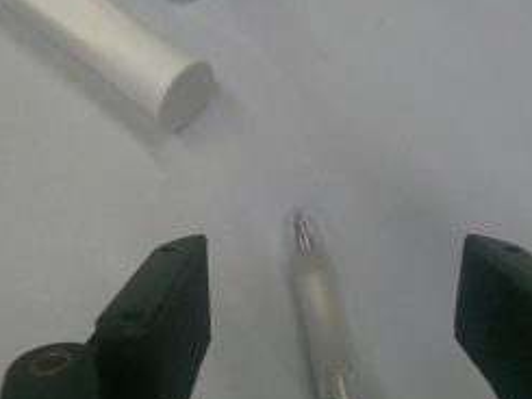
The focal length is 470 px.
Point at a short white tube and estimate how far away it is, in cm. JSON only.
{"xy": [109, 46], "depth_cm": 15.2}
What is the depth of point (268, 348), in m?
0.153
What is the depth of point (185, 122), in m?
0.169
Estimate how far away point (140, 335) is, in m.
0.065
